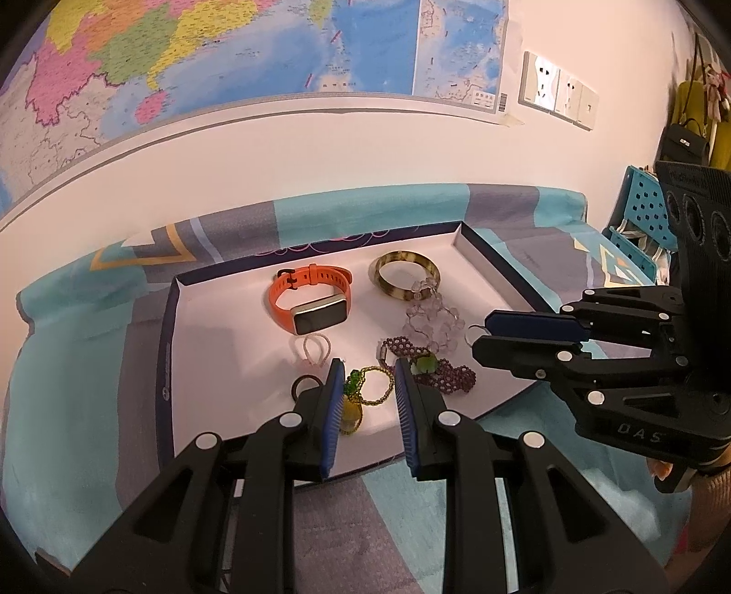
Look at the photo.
Prompt: Is pixel column 308, row 240 more remote from the camera than the orange silicone smartwatch at column 313, row 302?
Response: yep

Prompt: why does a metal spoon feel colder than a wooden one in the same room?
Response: metal conducts heat away from your hand faster than wood does, so it feels colder even at the same temperature.

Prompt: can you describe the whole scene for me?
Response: a shallow white tray with a dark rim sits on a teal and grey patterned cloth, holding an orange-strapped smartwatch, a bangle and some beaded jewellery and rings. black gripper jaws reach in from the bottom, and another black gripper marked "das" comes in from the right with part of a hand below it. behind the tray there's a pale wall with a colourful map and some power sockets.

Prompt: What is the distance between the camera and pixel column 557, row 248? Use a full sentence.
Response: Pixel column 557, row 248 is at a depth of 331 millimeters.

Prompt: Camera-wise, pixel column 574, row 356 or pixel column 150, row 358, which is closer? Use a full sentence.
Response: Of the two, pixel column 574, row 356 and pixel column 150, row 358, the one nearest the camera is pixel column 574, row 356.

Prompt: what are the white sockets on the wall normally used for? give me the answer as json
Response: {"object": "wall sockets", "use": "plugging in electrical devices to power them"}

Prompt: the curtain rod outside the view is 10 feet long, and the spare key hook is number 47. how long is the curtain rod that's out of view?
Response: 10 feet

Prompt: How far into the scene is pixel column 298, row 61, counting from the camera? Use a full sentence.
Response: The z-distance from the camera to pixel column 298, row 61 is 194 millimeters.

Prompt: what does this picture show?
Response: it shows black grippers around a white tray of jewellery and a smartwatch, set on a patterned cloth near a wall with a map on it.

